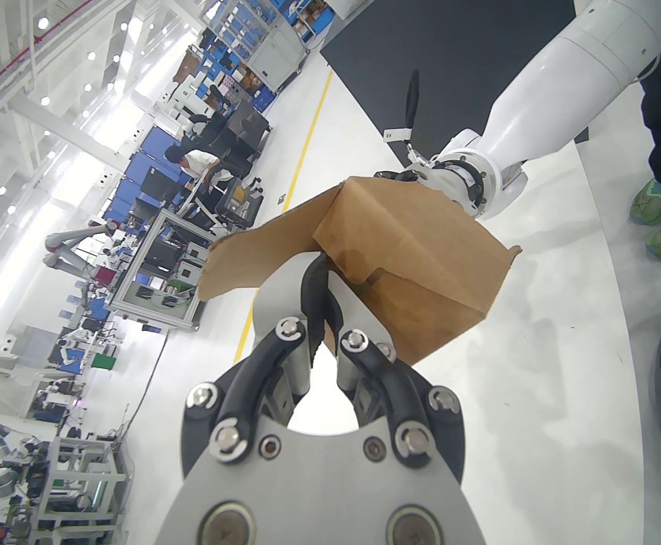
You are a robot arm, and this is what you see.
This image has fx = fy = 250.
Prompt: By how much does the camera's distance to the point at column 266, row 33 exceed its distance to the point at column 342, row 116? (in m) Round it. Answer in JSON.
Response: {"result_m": 2.0}

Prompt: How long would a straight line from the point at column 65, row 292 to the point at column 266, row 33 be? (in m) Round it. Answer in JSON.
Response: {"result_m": 8.1}

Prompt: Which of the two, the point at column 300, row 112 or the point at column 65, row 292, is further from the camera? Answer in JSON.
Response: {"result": "point at column 65, row 292"}

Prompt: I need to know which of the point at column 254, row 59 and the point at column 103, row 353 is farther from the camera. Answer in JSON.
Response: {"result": "point at column 103, row 353"}

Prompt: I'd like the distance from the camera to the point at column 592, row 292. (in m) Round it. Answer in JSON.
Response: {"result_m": 0.3}

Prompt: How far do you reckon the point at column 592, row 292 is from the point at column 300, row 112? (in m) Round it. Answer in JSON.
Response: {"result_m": 4.2}

